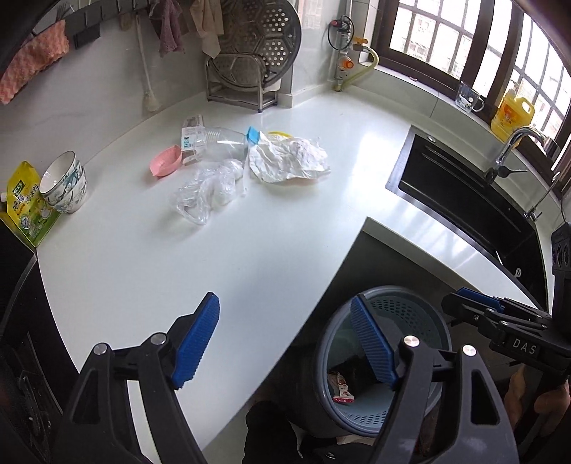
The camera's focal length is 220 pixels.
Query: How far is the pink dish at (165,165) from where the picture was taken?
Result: Roughly 38.2 cm.
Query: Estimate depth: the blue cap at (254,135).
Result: Roughly 39.0 cm.
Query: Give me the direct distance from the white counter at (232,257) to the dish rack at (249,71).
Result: Roughly 48.7 cm.
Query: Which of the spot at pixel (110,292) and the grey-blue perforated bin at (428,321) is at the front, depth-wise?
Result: The spot at pixel (110,292).
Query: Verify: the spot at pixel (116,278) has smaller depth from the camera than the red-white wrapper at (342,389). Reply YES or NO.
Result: YES.
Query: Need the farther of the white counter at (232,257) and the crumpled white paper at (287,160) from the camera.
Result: The crumpled white paper.
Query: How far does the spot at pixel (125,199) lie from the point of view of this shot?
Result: Roughly 33.0 cm.
